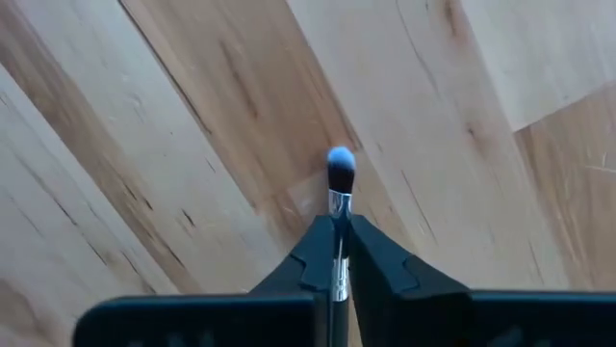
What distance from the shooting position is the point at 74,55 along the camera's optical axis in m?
0.070

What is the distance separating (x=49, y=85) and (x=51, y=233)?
4.1cm

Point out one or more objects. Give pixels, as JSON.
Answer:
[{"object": "silvery ferrule", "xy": [338, 204]}]

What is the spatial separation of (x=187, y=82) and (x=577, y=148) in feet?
0.310

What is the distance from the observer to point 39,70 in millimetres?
71

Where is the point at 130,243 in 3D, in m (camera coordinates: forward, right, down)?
(0.086, -0.051, 0.020)

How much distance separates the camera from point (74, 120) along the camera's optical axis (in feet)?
0.246

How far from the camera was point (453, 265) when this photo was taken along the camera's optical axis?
0.087 m

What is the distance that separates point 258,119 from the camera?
0.242 ft

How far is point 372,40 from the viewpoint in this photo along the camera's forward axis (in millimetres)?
67

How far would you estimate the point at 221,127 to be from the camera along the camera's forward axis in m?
0.075

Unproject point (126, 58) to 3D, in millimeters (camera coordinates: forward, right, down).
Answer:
(70, -42, -26)

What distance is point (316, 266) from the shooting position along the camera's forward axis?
0.223 feet

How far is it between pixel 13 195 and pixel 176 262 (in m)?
0.046
